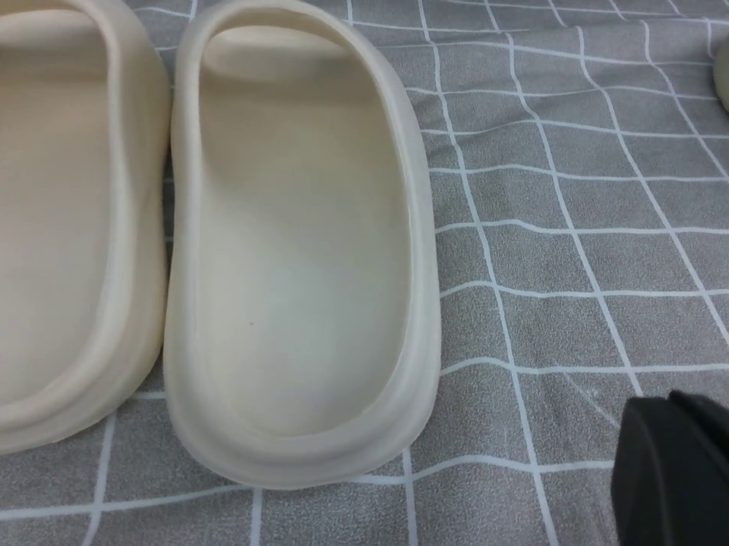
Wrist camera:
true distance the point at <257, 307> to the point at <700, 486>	17.0 centimetres.
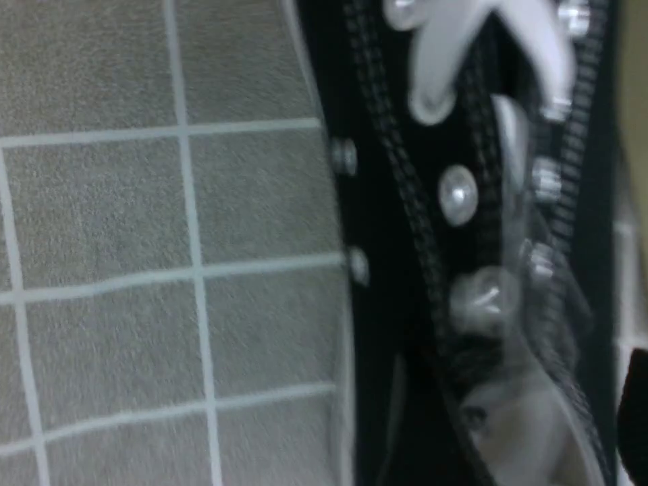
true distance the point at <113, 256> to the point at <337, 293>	6.8 centimetres.
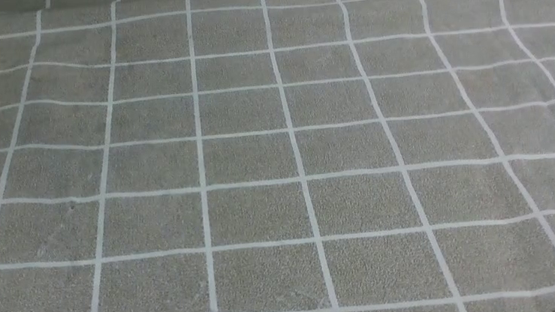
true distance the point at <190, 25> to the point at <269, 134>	13.6 centimetres.
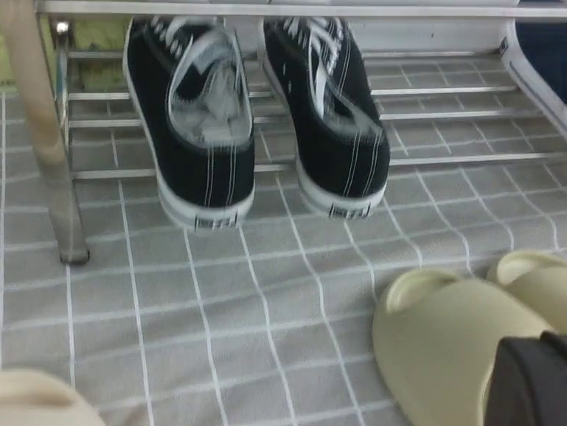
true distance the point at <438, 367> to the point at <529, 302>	10.5 centimetres.
